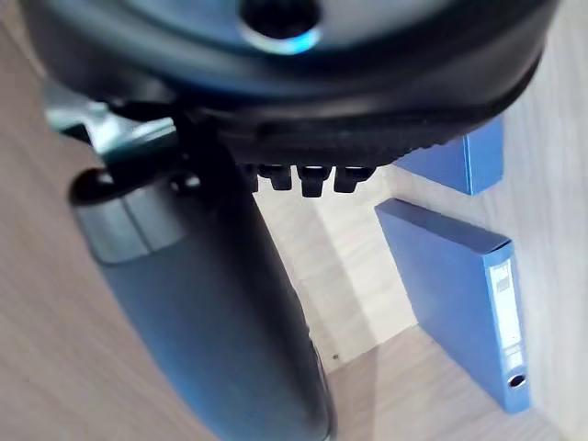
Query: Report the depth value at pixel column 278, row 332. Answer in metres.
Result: 0.065
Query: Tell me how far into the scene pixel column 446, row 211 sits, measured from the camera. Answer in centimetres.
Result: 32.4
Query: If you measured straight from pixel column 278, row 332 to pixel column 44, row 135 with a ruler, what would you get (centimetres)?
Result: 31.5
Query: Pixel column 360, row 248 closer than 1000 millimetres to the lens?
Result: Yes.
